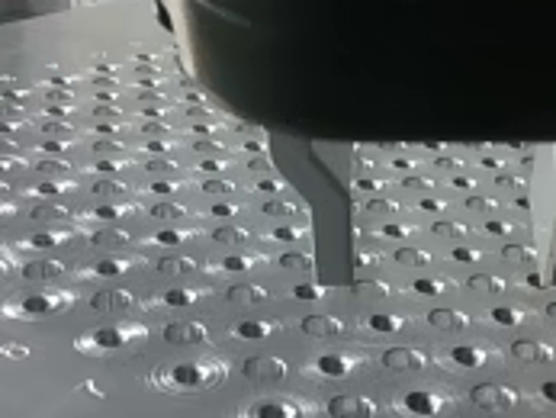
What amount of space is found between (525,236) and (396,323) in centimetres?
5.7

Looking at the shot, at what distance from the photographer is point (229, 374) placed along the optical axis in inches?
7.44

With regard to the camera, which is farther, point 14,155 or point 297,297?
point 14,155

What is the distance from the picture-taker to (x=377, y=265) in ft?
0.76

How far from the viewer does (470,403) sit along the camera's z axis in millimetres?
183

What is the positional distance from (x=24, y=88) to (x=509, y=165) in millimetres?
157

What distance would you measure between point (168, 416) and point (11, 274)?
0.06 metres

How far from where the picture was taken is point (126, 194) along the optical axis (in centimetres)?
25.8

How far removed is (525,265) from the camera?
0.767ft

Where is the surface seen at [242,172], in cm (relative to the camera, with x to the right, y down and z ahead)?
(-1.0, -1.0, 27.5)

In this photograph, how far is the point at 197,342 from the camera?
7.87 inches

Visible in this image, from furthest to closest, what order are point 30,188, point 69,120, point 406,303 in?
point 69,120 → point 30,188 → point 406,303

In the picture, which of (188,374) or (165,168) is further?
(165,168)

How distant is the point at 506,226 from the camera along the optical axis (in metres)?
0.25

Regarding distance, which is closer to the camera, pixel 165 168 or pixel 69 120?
pixel 165 168

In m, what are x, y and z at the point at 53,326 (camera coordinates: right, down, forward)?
(-0.045, 0.023, 0.201)

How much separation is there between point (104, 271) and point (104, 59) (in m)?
0.15

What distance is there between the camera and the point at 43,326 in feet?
0.66

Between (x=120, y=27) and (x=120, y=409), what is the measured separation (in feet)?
0.80

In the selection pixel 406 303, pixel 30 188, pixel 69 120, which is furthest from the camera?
pixel 69 120

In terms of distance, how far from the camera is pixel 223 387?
0.18m

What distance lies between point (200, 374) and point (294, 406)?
0.02 metres

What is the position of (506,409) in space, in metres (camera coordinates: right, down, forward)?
(0.043, 0.038, 0.182)
